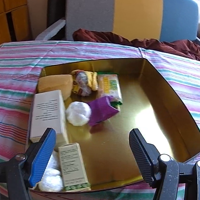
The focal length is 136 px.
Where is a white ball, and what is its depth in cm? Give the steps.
Location: (78, 113)
Opposite edges: (78, 101), (78, 126)
Apparent size = 126 - 101 = 25 px
True size ≈ 4.3 cm
Distance = focal length * true size / apparent size = 136 * 4.3 / 25 = 23.4 cm
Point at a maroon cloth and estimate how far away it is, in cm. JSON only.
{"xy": [159, 43], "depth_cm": 51.6}
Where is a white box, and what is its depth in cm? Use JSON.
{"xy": [47, 113], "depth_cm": 20.7}
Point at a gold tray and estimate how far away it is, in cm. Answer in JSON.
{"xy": [169, 91], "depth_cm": 26.0}
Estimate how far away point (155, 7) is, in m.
0.802
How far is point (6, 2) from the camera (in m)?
0.769
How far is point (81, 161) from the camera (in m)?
0.171
